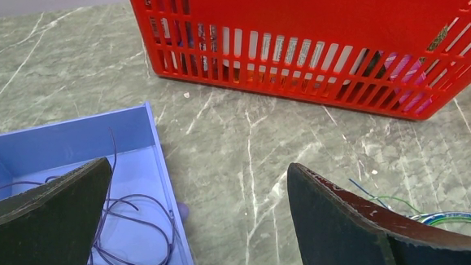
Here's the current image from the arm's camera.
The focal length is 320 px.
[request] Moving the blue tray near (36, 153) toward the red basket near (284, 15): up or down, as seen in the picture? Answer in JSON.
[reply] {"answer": "up"}
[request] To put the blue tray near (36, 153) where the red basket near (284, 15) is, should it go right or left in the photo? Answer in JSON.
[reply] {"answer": "right"}
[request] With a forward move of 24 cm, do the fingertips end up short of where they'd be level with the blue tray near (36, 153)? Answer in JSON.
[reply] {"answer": false}
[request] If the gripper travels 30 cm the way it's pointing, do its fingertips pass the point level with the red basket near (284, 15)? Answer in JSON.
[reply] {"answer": true}
